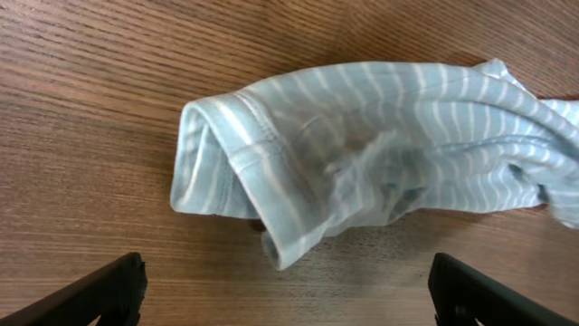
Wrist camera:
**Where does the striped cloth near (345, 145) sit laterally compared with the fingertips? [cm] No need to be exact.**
Probably 3 centimeters right.

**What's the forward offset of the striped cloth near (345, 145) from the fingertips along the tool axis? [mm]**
Around 68 millimeters to go.

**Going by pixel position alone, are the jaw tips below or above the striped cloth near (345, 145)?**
In the photo, the jaw tips are below the striped cloth near (345, 145).

